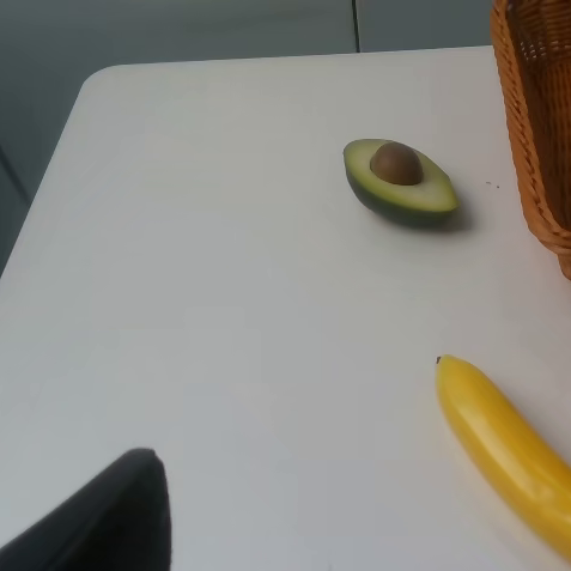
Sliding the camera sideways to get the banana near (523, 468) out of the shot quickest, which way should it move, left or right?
left
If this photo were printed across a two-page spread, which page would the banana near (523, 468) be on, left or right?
right
